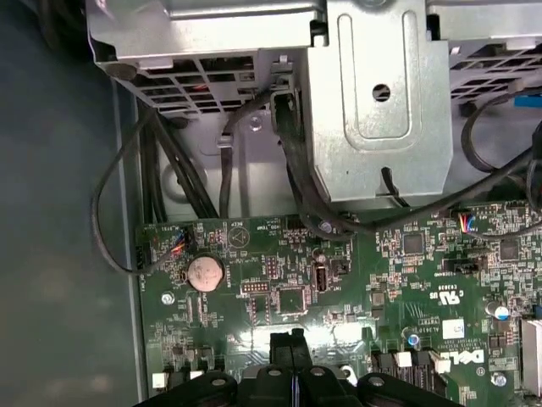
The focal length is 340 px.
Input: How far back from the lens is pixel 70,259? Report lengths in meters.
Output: 0.135 m
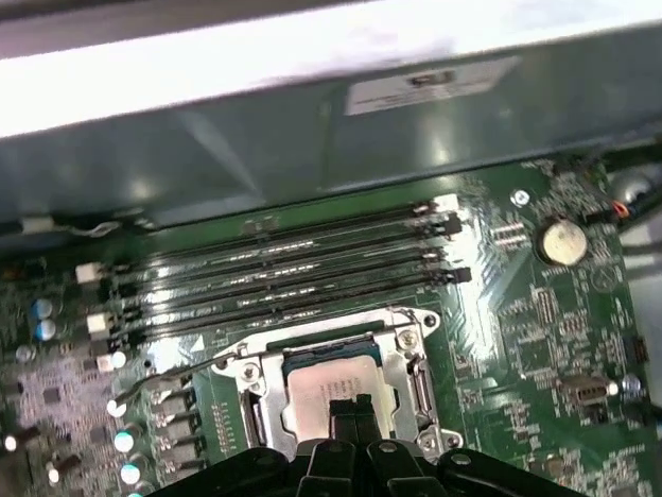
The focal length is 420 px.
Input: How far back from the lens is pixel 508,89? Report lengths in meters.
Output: 0.091 m
